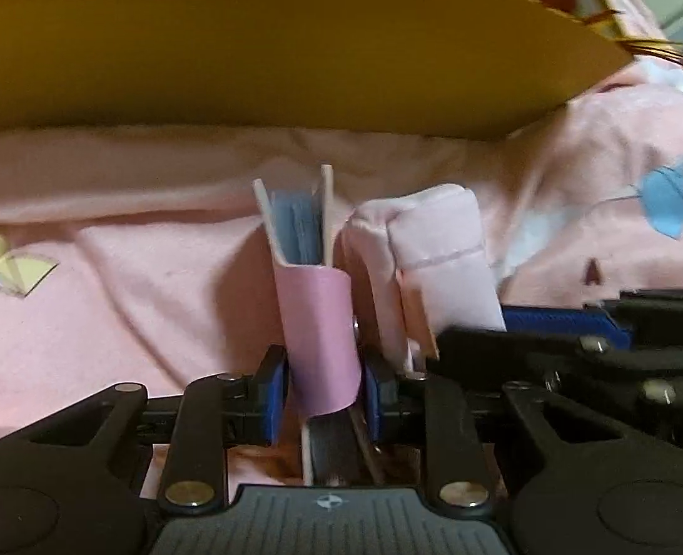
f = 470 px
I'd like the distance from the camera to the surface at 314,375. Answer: Around 0.132 meters
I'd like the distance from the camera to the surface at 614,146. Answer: Around 0.237 meters
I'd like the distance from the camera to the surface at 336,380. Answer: Around 0.131 meters
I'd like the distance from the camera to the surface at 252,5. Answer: Around 0.126 meters
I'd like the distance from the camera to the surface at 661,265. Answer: Around 0.203 meters
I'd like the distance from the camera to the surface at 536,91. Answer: Around 0.221 meters
